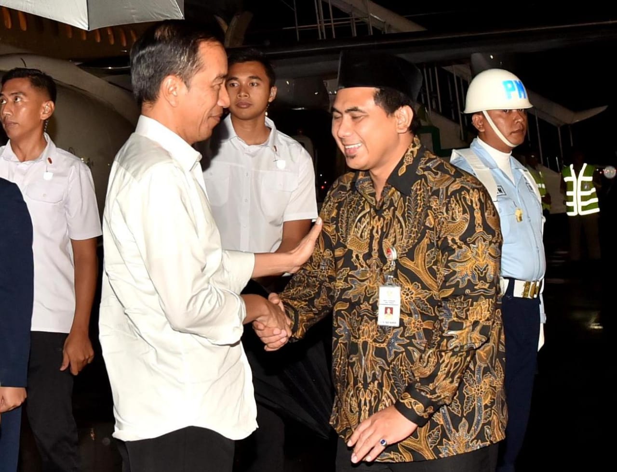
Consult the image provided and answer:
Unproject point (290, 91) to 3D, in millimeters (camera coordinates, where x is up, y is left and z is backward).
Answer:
(1974, 247, -11016)

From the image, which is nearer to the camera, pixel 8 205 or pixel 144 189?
pixel 144 189

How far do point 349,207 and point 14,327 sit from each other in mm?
1014

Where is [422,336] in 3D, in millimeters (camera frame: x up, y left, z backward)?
(-248, -281, -1992)

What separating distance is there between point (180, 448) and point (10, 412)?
28.4 inches

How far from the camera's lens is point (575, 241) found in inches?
478

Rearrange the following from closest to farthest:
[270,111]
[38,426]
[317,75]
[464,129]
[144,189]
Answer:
[144,189]
[38,426]
[317,75]
[270,111]
[464,129]

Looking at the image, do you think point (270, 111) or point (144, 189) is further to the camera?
point (270, 111)

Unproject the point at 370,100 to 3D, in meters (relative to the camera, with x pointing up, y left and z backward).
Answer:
(0.35, -0.16, -2.06)

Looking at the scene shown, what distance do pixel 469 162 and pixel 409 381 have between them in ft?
5.91

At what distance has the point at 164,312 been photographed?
6.38ft

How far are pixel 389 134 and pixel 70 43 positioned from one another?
629 centimetres

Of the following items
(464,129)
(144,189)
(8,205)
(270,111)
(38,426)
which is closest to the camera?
(144,189)

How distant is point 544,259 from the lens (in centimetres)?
362

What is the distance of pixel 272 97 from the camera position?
376 centimetres

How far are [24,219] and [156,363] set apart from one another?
2.16ft

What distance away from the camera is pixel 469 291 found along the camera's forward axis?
1.91m

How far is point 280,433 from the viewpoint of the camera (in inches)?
143

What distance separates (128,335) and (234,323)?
0.27 metres

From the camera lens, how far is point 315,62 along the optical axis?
34.2 feet

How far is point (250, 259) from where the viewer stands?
2.18 metres

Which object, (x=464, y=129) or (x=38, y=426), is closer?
(x=38, y=426)

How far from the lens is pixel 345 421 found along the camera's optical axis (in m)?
2.14
